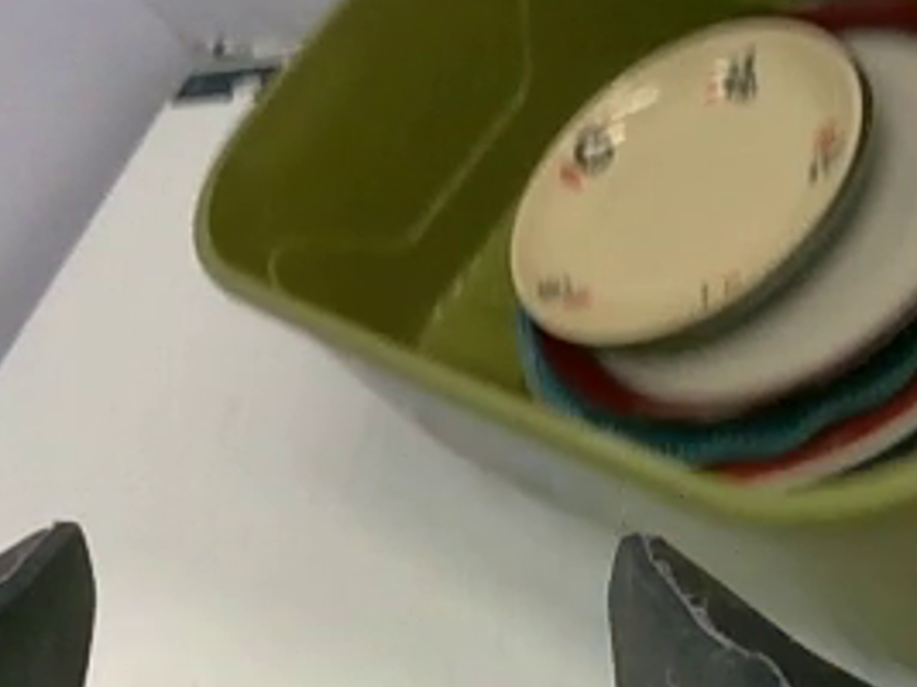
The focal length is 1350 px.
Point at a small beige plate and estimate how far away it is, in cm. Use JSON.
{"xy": [705, 163], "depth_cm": 53.0}
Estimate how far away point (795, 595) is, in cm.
42.3
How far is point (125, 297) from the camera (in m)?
0.900
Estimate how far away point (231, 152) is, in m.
0.582
